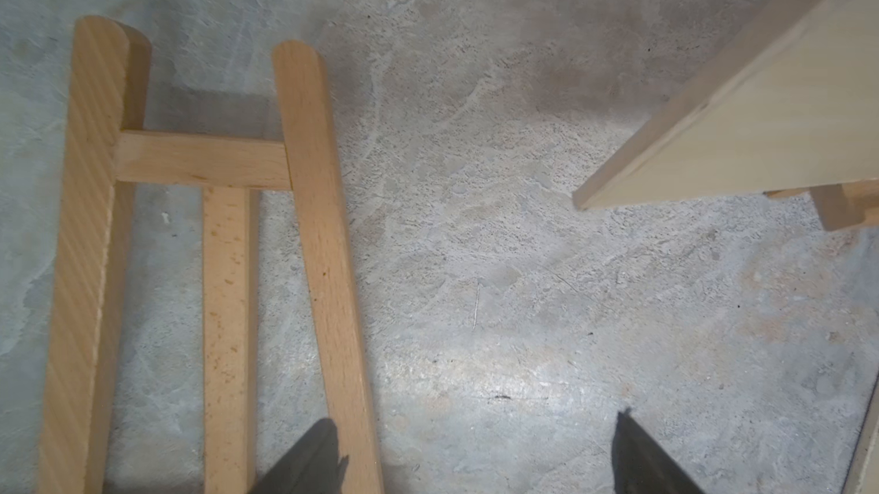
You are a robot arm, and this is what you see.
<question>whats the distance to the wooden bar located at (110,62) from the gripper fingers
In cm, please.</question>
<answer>17.2 cm</answer>
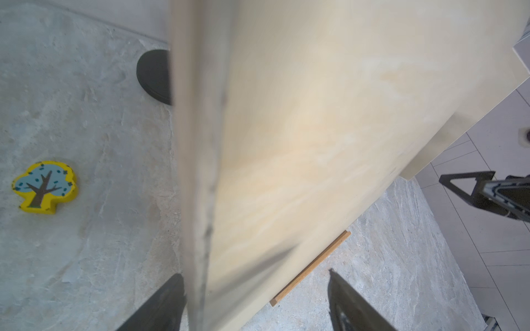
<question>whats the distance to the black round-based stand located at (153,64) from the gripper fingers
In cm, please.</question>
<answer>37.8 cm</answer>
